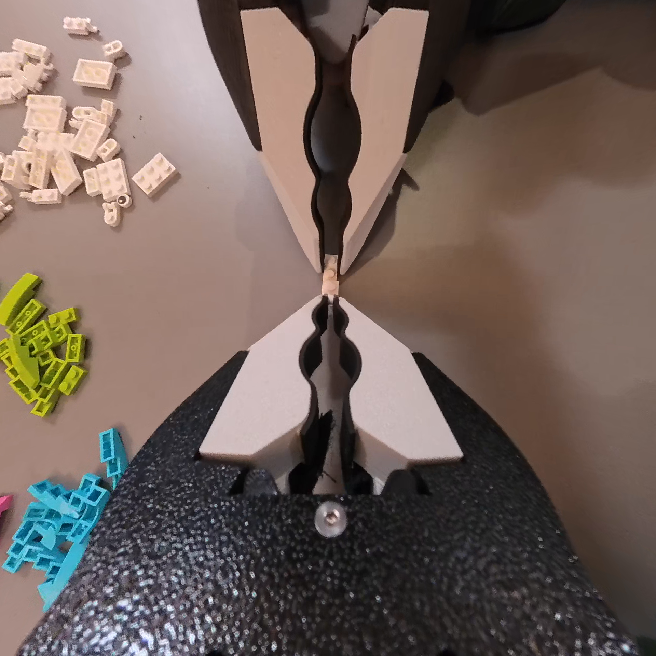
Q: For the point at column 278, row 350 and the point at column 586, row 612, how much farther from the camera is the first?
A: 5.4 centimetres
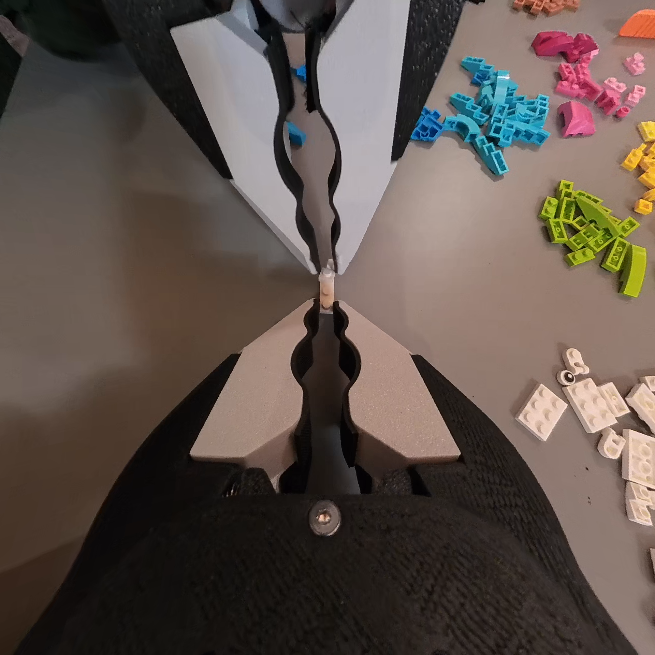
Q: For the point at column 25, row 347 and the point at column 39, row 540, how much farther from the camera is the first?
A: 2.4 centimetres
